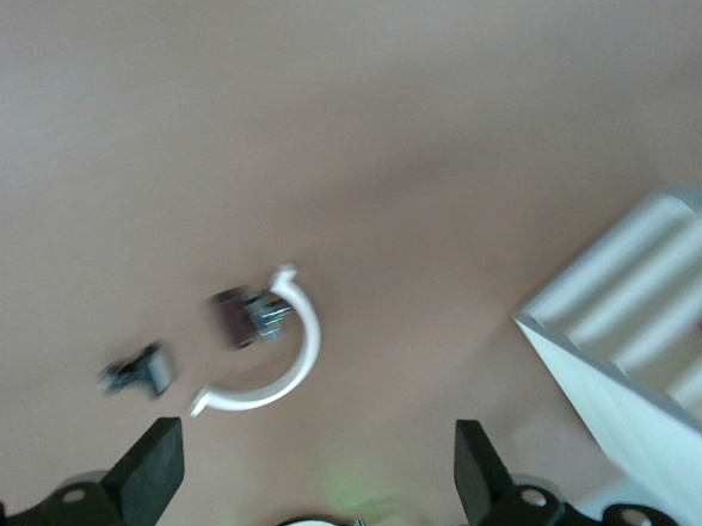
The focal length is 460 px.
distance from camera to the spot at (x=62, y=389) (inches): 19.2
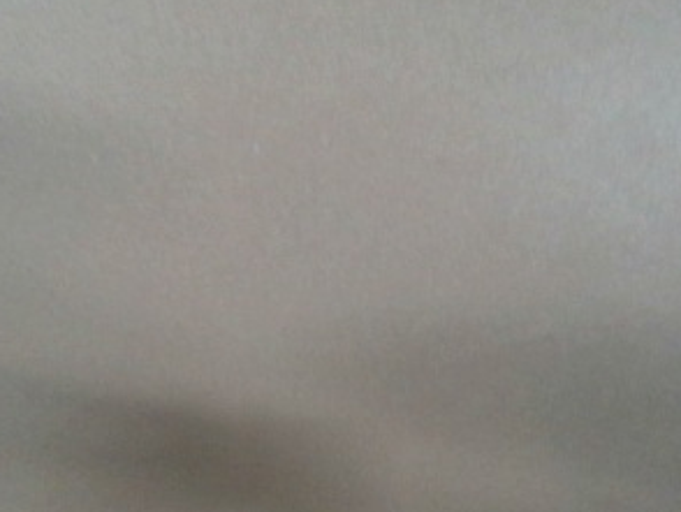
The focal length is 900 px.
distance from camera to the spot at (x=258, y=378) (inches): 9.1
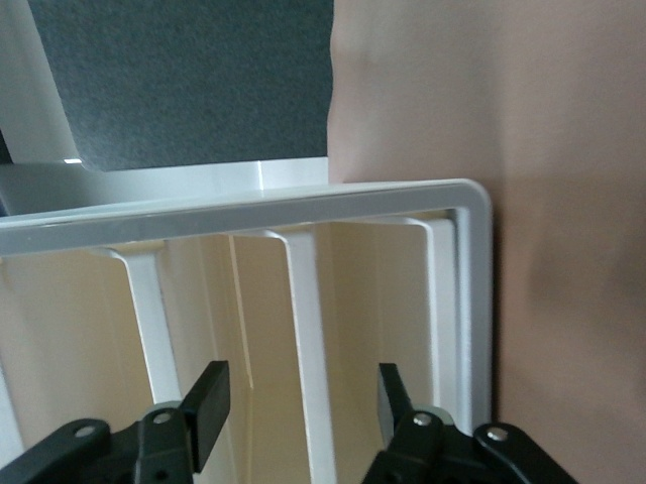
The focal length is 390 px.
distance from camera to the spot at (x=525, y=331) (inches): 6.7
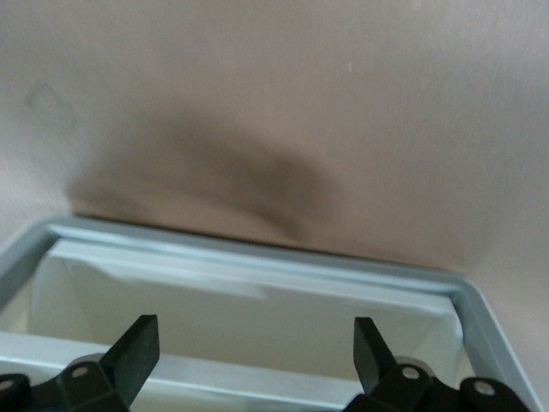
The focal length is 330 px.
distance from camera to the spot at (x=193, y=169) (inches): 7.3
